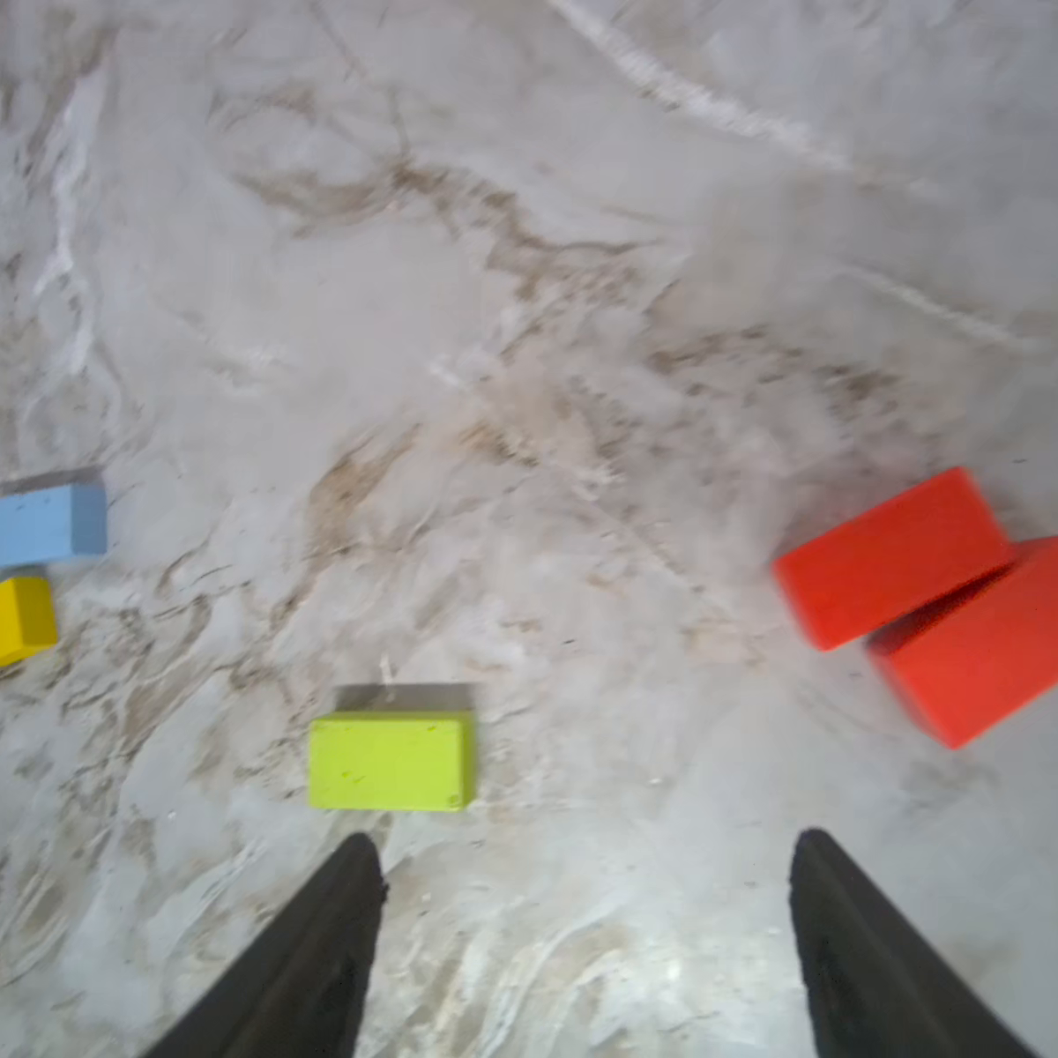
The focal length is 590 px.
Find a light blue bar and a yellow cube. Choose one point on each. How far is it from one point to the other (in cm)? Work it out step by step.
Light blue bar: at (32, 526), depth ≈ 25.7 cm
Yellow cube: at (9, 622), depth ≈ 25.5 cm
Gap in the image plane ≈ 3.9 cm
Depth gap = 25.7 - 25.5 = 0.2 cm
Total distance = √(gap in the image plane² + depth gap²) = √(3.9² + 0.2²) = 3.9 cm
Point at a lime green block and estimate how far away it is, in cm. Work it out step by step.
Position in the image: (391, 762)
Opposite edges: (310, 761), (473, 761)
Apparent span = 473 - 310 = 163 px
Physical span ≈ 6.2 cm
Distance from the camera = focal length · physical span / apparent span = 590 · 6.2 / 163 = 22.4 cm
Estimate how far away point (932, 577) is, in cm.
17.6
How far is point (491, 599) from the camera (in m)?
0.228
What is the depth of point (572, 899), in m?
0.212
